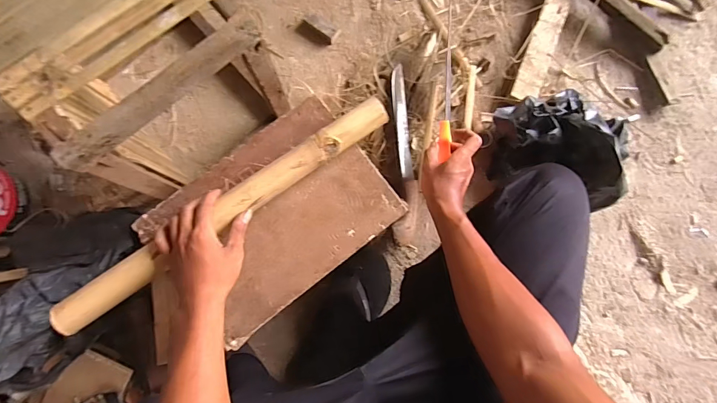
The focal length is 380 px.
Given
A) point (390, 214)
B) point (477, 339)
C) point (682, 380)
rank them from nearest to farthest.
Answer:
point (477, 339) → point (390, 214) → point (682, 380)

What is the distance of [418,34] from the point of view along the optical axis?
0.800 metres

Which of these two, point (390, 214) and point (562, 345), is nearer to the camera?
point (562, 345)

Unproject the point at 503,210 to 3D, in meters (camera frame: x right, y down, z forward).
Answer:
(0.205, 0.013, 0.521)

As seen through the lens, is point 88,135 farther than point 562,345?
Yes

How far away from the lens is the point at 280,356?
0.734 metres

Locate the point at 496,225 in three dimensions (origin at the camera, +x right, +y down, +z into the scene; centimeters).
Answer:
(19.3, 3.3, 51.5)

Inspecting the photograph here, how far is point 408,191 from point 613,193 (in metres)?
0.366

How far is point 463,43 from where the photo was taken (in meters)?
0.795

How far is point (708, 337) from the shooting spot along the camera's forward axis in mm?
741

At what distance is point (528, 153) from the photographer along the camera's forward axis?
693 mm

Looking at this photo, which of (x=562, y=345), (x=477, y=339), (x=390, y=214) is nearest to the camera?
(x=562, y=345)

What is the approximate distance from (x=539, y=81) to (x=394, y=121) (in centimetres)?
31.2

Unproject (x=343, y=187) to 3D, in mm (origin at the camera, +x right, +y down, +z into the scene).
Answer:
(-21, -20, 555)

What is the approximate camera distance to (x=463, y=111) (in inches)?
30.89

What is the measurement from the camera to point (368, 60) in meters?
0.784

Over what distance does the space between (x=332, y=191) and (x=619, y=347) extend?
68.3 centimetres

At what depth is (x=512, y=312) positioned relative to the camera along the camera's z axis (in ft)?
1.276

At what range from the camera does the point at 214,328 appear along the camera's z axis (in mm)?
424

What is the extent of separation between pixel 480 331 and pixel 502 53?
0.636 m

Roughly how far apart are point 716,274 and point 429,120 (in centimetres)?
68.7

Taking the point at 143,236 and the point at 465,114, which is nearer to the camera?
the point at 143,236

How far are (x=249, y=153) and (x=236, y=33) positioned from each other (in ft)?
0.548
